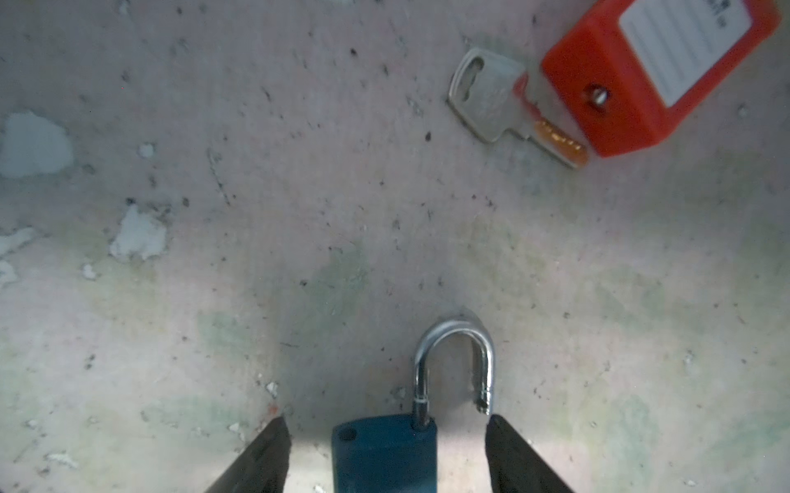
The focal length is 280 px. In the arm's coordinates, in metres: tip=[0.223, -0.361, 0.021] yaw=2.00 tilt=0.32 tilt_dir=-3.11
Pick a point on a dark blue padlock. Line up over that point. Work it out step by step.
Dark blue padlock: pixel (385, 447)
Going straight down, the gripper lands at: (379, 416)
Offset right in the image ≈ 0.001 m
Offset up in the image ≈ -0.005 m
Image right, in the arm's axes = (cos(yaw), sin(yaw)) = (cos(2.00), sin(2.00)) = (-0.416, 0.909)
Image up, in the arm's axes = (-sin(yaw), cos(yaw)) = (-0.909, -0.416)
Move = offset right * image right + offset up * image up = 0.001 * (-0.416, 0.909) + (-0.005) * (-0.909, -0.416) = (0.004, 0.003) m
Target = tip + move = (0.223, -0.361) + (0.004, 0.003) = (0.227, -0.358) m
Distance to move = sqrt(0.004^2 + 0.003^2) = 0.005 m
Lined up before moving (within 0.02 m)? 0.005 < 0.02, so yes
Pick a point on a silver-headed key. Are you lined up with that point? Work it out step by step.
Silver-headed key: pixel (486, 96)
Going straight down, the gripper lands at: (379, 416)
Offset right in the image ≈ 0.035 m
Offset up in the image ≈ 0.103 m
Image right, in the arm's axes = (cos(yaw), sin(yaw)) = (cos(2.00), sin(2.00)) = (-0.416, 0.909)
Image up, in the arm's axes = (-sin(yaw), cos(yaw)) = (-0.909, -0.416)
Move = offset right * image right + offset up * image up = 0.035 * (-0.416, 0.909) + 0.103 * (-0.909, -0.416) = (-0.108, -0.011) m
Target = tip + move = (0.223, -0.361) + (-0.108, -0.011) = (0.115, -0.372) m
Distance to move = sqrt((-0.108)^2 + (-0.011)^2) = 0.109 m
Lined up (within 0.02 m)? 0.109 >= 0.02, so no
